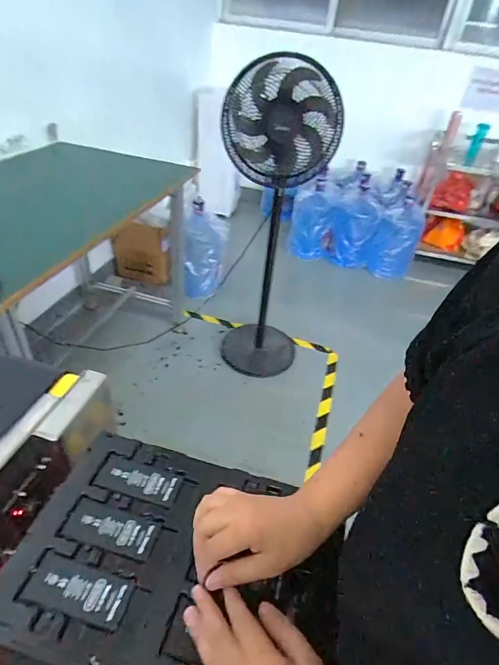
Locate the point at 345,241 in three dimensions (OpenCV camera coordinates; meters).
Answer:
(0.556, -0.527, 2.293)

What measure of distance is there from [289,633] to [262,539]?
7.3 centimetres

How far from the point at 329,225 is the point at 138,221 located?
1093 mm

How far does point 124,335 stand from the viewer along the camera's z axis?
163.3 cm

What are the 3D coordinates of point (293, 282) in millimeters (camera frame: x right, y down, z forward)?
(273, -314, 2476)

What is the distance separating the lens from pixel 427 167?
242.5 cm

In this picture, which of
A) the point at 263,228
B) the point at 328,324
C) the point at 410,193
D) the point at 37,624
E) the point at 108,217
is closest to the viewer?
the point at 37,624

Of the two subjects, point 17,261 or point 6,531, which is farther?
point 17,261

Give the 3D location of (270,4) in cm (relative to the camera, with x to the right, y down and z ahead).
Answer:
(10.1, -155.3, 186.8)

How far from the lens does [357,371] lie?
275.1 centimetres

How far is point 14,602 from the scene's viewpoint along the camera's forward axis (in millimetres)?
372

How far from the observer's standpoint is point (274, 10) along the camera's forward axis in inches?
76.25

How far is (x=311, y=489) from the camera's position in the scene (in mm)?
399

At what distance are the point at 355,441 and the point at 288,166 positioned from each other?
982 mm

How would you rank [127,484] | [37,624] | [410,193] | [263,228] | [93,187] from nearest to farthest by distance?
[37,624] < [127,484] < [93,187] < [263,228] < [410,193]

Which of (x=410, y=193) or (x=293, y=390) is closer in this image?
(x=293, y=390)

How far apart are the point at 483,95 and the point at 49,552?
255.5 cm

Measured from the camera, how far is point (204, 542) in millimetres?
373

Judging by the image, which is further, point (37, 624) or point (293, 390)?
point (293, 390)

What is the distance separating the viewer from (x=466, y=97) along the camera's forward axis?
204.0 centimetres

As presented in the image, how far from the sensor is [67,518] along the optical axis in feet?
1.429

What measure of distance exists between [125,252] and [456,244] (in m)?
1.862

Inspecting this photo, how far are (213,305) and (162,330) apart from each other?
0.399 m
